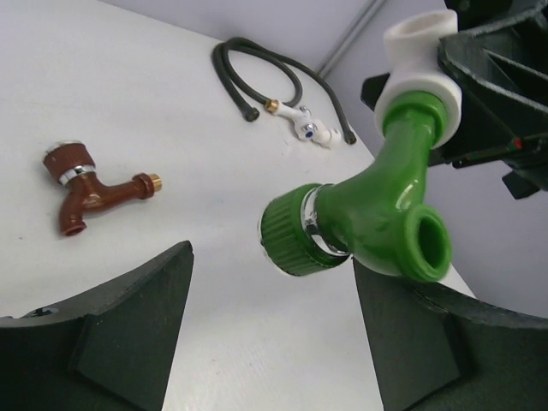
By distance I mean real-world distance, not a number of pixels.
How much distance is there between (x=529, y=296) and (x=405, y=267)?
2.436ft

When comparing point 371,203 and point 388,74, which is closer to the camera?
point 371,203

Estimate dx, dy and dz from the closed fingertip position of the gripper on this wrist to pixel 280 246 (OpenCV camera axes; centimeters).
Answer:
(0.3, -0.4, -2.2)

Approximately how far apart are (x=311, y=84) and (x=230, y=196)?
0.524m

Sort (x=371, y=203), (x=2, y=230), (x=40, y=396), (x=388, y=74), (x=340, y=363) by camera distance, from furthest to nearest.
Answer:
(x=340, y=363) → (x=2, y=230) → (x=388, y=74) → (x=371, y=203) → (x=40, y=396)

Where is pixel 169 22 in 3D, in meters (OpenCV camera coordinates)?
(-0.194, -0.343, 0.607)

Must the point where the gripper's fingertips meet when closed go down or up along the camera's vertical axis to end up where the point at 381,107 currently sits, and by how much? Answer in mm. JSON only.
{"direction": "up", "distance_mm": 65}

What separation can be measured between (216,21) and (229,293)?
552 millimetres

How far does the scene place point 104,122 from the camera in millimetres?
383

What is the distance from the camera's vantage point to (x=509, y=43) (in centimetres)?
17.4

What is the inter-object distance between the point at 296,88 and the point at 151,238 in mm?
545

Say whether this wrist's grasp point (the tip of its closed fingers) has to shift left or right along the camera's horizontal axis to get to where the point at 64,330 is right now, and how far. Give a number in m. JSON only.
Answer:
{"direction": "left", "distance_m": 0.037}

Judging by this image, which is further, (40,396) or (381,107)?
(381,107)

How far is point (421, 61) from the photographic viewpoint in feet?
0.491

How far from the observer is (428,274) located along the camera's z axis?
0.087m

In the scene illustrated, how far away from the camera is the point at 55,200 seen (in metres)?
0.298

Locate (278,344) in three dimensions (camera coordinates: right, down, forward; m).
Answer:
(0.003, 0.137, 0.343)

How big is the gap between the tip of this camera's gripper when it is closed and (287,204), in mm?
29

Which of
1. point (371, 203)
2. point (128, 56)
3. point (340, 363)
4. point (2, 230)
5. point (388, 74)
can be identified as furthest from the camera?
point (128, 56)

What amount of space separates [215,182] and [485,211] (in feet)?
1.877

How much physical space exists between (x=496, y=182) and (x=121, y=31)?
0.730 meters

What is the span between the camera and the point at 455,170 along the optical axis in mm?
717

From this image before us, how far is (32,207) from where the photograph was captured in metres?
0.283

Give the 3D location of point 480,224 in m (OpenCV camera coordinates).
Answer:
(0.427, 0.029, 0.694)

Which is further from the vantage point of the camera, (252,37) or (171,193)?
(252,37)

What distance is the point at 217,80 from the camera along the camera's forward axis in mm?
583

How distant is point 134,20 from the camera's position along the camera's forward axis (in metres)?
0.543
